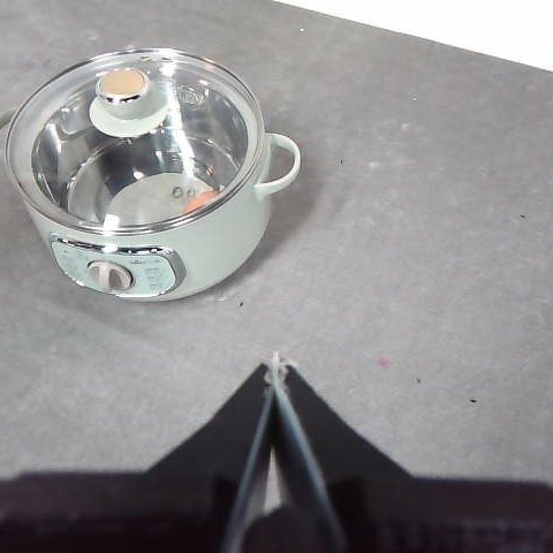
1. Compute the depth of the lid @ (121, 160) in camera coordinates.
59.8 cm.
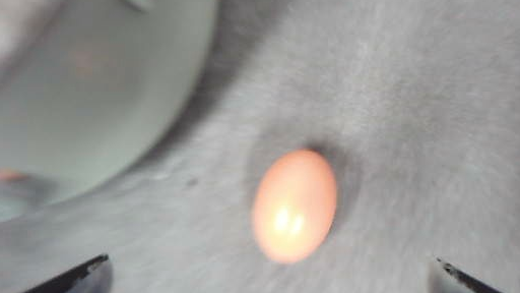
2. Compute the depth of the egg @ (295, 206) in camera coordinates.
23.0 cm.
